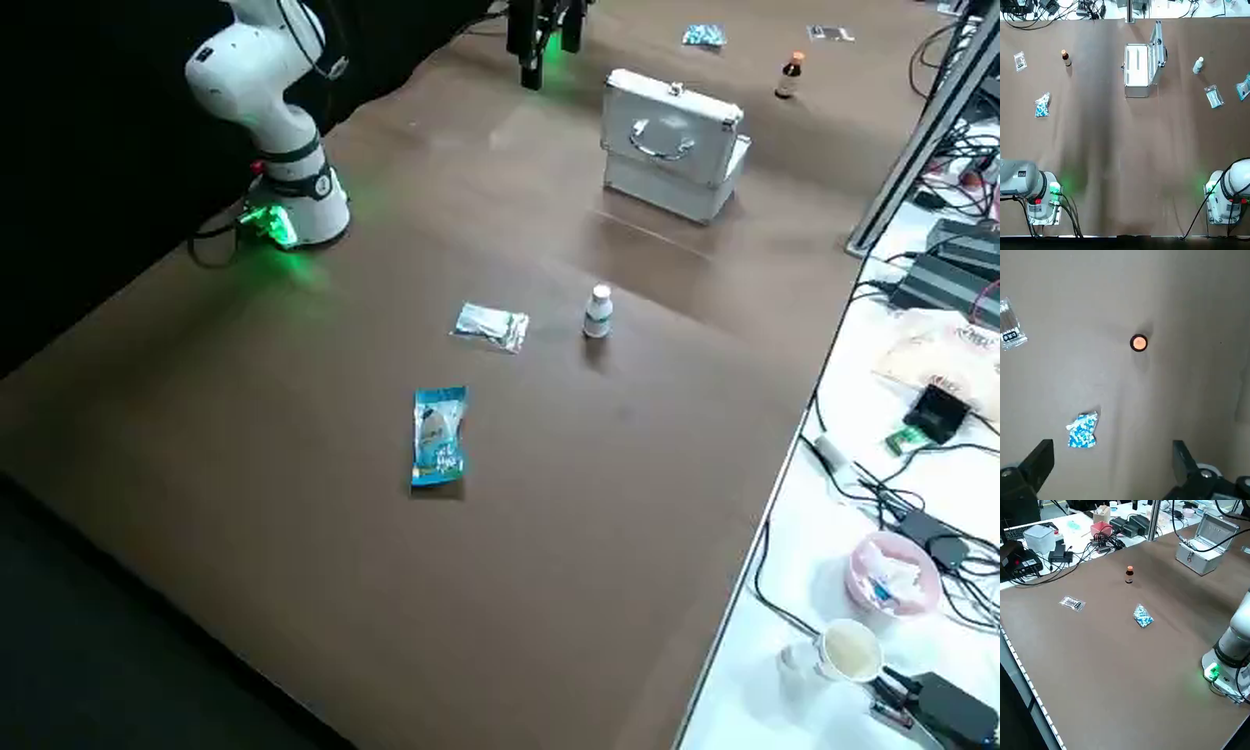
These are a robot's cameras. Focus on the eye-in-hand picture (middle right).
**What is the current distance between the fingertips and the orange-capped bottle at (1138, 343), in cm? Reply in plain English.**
Straight-line range from the fingertips to the orange-capped bottle at (1138, 343): 35.0 centimeters.

